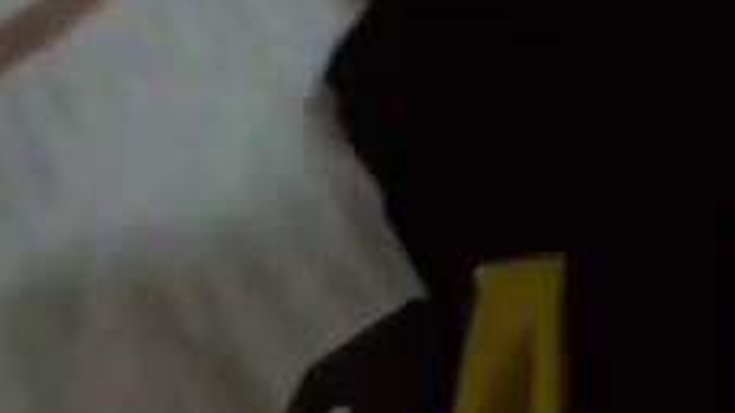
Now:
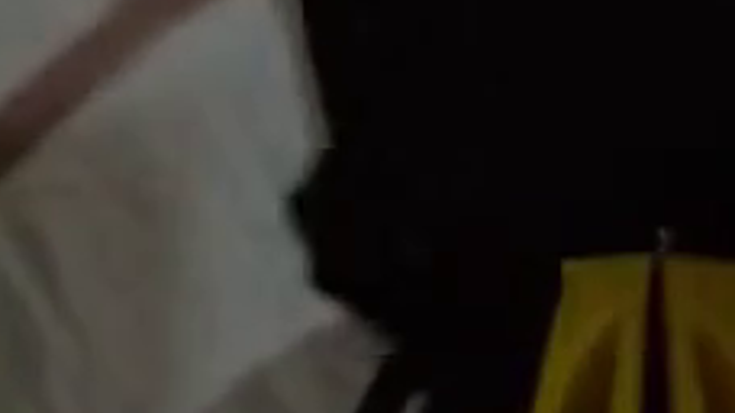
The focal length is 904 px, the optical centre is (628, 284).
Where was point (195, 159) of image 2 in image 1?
[211, 32]
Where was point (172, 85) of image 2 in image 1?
out of view
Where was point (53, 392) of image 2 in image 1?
[77, 219]
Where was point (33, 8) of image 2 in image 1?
out of view
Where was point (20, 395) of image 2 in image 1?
[50, 222]
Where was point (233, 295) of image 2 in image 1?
[234, 137]
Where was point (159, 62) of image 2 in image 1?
out of view
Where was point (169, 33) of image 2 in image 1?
out of view
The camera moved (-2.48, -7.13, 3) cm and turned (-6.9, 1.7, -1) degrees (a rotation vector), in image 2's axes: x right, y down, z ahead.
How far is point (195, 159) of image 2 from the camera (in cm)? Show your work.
Match in image 1: (211, 32)
Lens distortion: too large to triangulate
Depth by eye: about 18.7 cm
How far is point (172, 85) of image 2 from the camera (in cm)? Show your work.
Match in image 1: out of view, so can't triangulate
Depth by eye: about 18.5 cm
